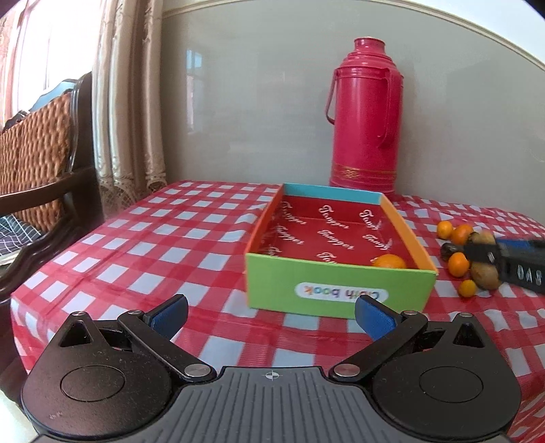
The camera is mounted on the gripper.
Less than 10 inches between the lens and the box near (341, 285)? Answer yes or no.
yes
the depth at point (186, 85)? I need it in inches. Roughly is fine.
23 inches
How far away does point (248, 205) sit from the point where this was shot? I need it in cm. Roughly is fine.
48 centimeters
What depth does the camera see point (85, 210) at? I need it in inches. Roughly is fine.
24 inches
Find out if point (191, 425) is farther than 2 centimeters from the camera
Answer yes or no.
yes
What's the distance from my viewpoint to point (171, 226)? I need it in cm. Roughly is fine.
38 centimeters
